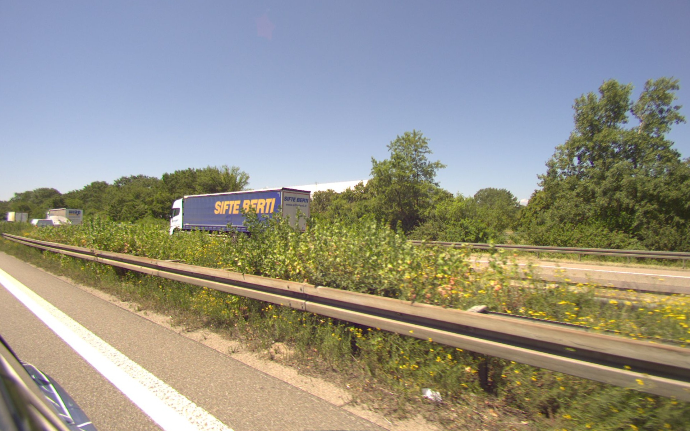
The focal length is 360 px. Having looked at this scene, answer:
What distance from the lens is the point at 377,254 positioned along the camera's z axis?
4.49 m

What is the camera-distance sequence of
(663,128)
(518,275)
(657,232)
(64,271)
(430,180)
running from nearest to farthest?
(518,275), (64,271), (657,232), (663,128), (430,180)

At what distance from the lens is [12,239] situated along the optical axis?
1941 centimetres

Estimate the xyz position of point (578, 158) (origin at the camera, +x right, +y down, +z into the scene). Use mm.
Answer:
(14952, -3366, 22482)

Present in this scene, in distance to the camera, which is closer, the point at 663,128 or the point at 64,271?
the point at 64,271

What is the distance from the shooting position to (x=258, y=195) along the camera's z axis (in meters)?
24.9

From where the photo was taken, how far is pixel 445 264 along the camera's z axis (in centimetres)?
344

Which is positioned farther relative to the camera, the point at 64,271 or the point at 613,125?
the point at 613,125

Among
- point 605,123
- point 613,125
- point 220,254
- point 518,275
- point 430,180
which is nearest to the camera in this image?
point 518,275

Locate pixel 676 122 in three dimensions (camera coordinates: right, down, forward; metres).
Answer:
(18.99, -5.04, 20.20)

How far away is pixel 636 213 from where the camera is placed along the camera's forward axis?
62.6ft

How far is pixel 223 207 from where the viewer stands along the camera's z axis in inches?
1095

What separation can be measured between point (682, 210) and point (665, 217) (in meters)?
0.82

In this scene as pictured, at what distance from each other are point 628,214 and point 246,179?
6593cm

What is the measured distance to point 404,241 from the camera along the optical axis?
159 inches

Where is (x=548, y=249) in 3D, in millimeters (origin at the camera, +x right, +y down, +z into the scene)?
(11290, 1866, 19334)

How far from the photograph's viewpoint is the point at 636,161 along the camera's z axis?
66.6 feet

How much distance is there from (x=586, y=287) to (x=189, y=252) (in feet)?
24.3

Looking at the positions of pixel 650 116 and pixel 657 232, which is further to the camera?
pixel 650 116

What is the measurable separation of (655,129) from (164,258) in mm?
26202

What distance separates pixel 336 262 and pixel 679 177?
1831cm

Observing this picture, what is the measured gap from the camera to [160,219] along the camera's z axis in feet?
227

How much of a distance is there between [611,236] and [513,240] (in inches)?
217
